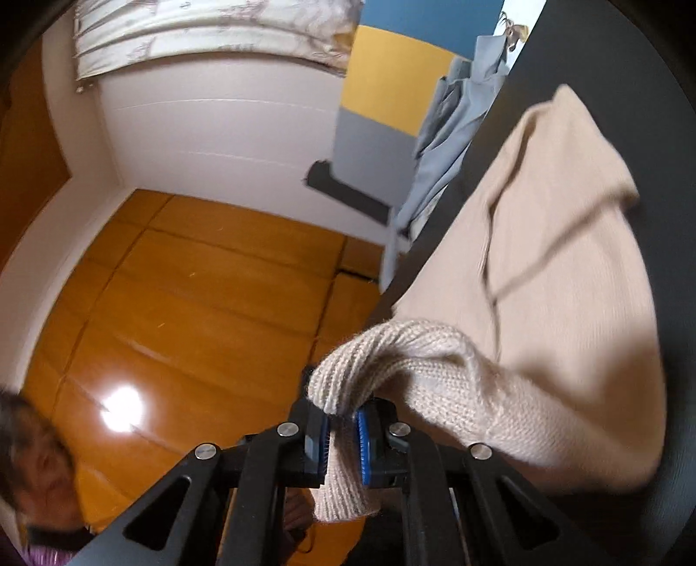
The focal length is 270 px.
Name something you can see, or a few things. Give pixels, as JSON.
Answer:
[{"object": "sweater", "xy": [566, 244]}]

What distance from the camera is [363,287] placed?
1.563 metres

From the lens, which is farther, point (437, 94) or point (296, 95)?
point (296, 95)

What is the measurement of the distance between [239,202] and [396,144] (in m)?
1.256

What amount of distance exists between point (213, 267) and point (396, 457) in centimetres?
163.0

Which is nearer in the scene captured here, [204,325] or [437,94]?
[437,94]

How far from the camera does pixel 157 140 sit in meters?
1.297

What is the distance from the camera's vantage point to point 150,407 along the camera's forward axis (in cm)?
100.3

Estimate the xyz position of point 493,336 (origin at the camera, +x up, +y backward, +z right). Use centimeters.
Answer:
(-2.9, -20.5, 13.2)

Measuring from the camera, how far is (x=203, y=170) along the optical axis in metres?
1.514

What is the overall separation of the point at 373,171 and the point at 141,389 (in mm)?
1545

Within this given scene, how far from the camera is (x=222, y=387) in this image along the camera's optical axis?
45.13 inches

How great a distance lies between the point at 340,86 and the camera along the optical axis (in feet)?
3.101

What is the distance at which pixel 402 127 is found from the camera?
0.825 metres

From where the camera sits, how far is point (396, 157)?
946 mm

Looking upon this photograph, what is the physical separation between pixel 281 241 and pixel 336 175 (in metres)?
0.631

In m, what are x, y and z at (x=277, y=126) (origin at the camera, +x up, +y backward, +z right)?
(0.962, -1.188, -0.353)
